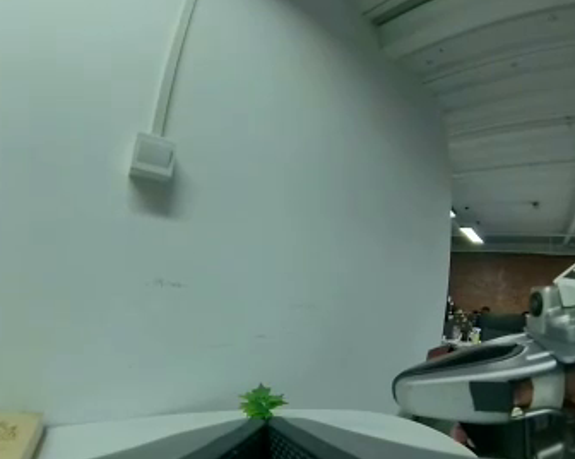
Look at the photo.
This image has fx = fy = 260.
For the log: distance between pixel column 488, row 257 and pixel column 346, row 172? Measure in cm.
551.8 centimetres.

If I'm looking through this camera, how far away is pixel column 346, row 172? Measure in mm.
984 millimetres.

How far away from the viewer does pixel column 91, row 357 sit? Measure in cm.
39.8 centimetres.

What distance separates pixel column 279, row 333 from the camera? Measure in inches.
28.0 inches.

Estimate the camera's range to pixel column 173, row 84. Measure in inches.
23.4 inches.

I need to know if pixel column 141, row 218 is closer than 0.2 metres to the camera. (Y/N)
N.

